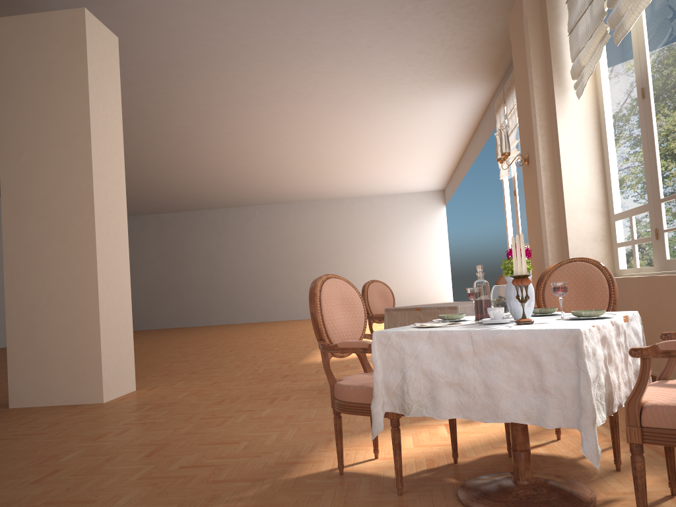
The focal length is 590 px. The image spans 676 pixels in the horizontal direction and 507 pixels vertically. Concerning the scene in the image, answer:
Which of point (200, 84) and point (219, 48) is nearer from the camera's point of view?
point (219, 48)

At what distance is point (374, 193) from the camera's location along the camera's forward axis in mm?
19241

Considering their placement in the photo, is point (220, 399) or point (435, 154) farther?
point (435, 154)

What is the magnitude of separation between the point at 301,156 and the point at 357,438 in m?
10.7

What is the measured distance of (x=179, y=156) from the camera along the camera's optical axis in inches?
497

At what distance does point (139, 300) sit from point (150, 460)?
1819 cm

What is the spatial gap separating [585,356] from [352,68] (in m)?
7.28

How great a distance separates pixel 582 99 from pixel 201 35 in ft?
14.5

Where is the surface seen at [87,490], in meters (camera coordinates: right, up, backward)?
(-1.17, -1.07, -2.73)

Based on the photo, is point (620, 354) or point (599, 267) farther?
point (599, 267)

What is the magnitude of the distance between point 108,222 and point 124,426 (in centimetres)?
220

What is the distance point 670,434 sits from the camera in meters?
1.75

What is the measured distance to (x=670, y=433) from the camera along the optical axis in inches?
68.7

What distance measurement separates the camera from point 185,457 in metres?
3.19

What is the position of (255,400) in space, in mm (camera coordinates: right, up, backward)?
(-680, -1147, -4806)

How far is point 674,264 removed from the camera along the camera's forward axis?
3841mm

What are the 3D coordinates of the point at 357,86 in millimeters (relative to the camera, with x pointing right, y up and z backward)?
(303, 2705, -9110)

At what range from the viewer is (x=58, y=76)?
5.39 m

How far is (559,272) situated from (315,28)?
506 cm

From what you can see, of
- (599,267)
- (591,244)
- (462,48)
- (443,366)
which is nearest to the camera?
(443,366)

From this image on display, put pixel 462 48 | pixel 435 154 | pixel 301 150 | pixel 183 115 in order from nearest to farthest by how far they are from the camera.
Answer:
1. pixel 462 48
2. pixel 183 115
3. pixel 301 150
4. pixel 435 154

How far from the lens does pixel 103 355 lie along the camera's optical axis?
5.27 m

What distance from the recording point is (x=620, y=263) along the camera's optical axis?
4762mm
